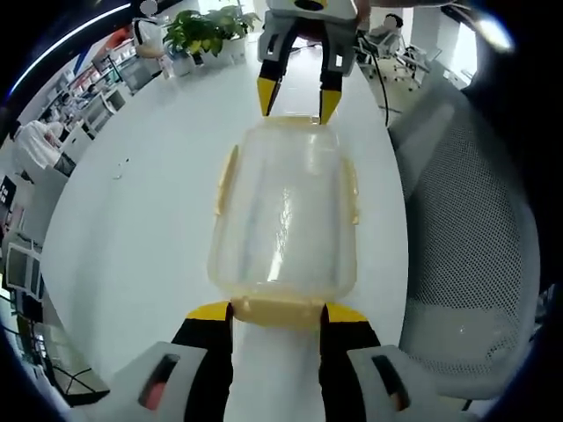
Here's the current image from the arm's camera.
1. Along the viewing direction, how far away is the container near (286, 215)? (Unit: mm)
~194 mm.
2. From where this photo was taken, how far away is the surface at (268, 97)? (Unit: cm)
~17 cm.
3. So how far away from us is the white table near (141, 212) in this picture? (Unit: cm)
~27 cm.
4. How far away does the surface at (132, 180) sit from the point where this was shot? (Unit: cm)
~31 cm.
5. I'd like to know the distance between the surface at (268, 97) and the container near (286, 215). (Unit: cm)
~13 cm.
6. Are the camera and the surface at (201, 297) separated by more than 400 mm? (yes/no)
No.
